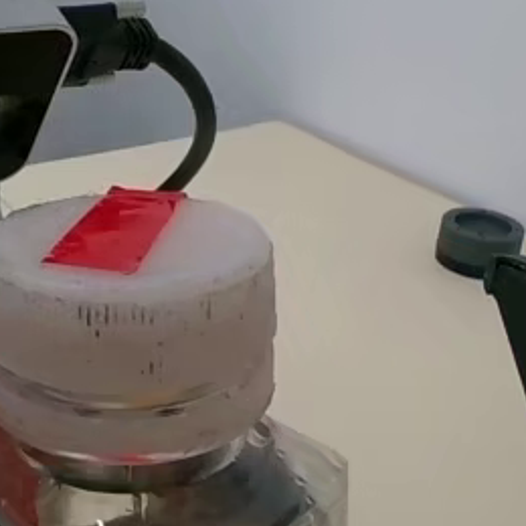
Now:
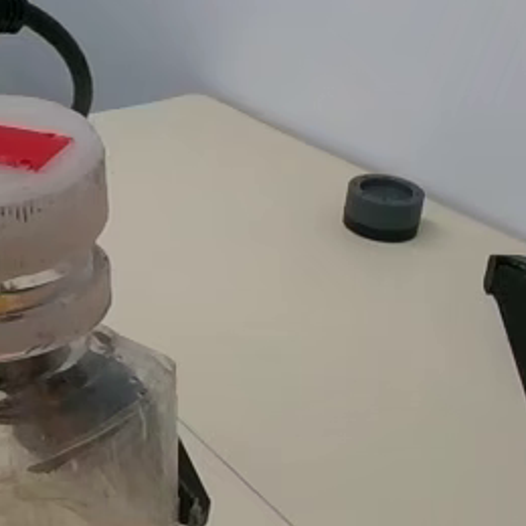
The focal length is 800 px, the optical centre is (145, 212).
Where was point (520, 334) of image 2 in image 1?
on the gripper
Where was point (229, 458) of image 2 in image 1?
hidden
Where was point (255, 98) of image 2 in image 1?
[340, 125]
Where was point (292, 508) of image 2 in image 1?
out of view
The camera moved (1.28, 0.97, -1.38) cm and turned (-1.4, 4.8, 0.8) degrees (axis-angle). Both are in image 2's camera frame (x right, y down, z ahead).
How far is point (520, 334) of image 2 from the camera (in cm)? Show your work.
Match in image 1: it moves with the camera, so can't triangulate
Estimated depth ≈ 9.5 cm
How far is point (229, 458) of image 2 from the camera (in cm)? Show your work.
Match in image 1: hidden, so can't triangulate
Estimated depth ≈ 41.0 cm
